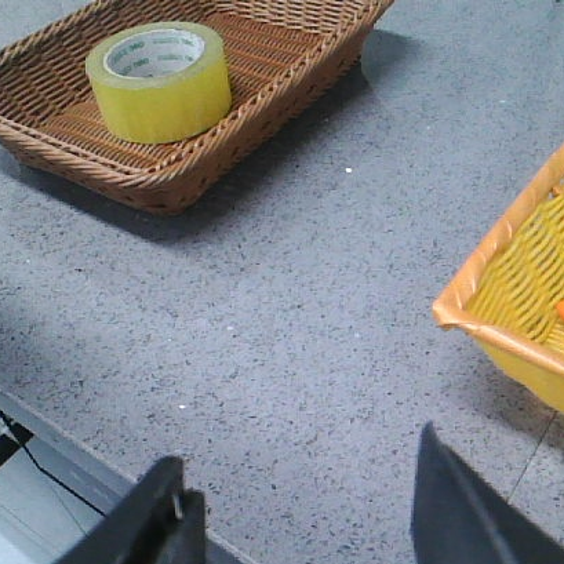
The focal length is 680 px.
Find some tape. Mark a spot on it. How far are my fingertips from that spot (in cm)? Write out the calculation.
Where the fingertips would meet: pixel (308, 501), depth ~ 11.7 cm
Tape: pixel (157, 79), depth ~ 51.5 cm
Forward = object depth - fingertip depth = 51.5 - 11.7 = 39.8 cm
Right of the fingertips ~ -10.3 cm
Down from the fingertips ~ -21.0 cm
Total distance = sqrt(forward**2 + right**2 + down**2) = sqrt(39.8**2 + (-10.3)**2 + (-21.0)**2) = 46.2 cm
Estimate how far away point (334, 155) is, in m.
0.544
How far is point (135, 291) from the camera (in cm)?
45.8
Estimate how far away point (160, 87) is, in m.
0.513
